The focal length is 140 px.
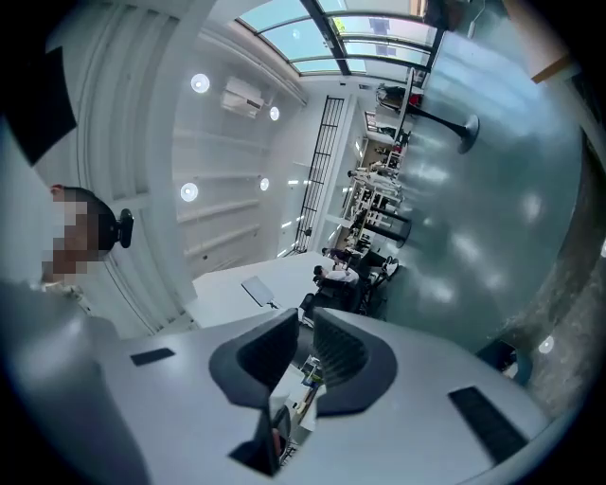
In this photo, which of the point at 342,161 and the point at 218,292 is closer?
the point at 218,292

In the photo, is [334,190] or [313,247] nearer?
[334,190]

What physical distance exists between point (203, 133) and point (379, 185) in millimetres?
6127

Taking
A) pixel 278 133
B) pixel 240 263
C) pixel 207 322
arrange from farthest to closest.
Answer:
pixel 240 263
pixel 278 133
pixel 207 322

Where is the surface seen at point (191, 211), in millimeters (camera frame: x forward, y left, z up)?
(4872, 4474, 1190)

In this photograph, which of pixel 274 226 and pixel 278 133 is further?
pixel 274 226

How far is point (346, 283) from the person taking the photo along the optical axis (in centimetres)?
223.3

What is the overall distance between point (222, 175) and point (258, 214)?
3.285 metres

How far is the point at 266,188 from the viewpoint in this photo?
6.245 m

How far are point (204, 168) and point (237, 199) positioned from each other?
2.256 m

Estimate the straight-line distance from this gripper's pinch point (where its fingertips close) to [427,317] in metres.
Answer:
1.323

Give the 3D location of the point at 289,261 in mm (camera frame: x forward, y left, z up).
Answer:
(4375, 430, -634)

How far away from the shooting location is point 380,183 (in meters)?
3.905

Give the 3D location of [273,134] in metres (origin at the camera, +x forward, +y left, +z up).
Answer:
(6.068, 1.481, 5.242)

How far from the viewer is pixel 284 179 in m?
6.901

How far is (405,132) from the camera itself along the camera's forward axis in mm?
4468

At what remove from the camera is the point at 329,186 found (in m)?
6.143

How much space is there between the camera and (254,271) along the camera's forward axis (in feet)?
12.031

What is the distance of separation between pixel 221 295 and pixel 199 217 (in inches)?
172.72

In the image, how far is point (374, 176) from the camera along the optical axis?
3.966 m

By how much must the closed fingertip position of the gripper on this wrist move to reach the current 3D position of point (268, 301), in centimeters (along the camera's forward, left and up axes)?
(163.6, 44.1, -72.4)

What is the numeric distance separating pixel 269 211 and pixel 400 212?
655.0 cm

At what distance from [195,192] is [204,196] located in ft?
5.382

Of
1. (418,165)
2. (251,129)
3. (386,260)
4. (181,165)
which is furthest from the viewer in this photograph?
(251,129)

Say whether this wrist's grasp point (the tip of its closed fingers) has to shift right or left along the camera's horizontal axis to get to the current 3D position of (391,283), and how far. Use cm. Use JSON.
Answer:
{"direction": "right", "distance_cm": 134.6}

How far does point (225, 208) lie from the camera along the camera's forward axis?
6.193 metres

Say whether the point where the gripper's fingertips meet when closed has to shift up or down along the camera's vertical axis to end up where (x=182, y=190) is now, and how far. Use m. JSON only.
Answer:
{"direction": "up", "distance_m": 1.519}
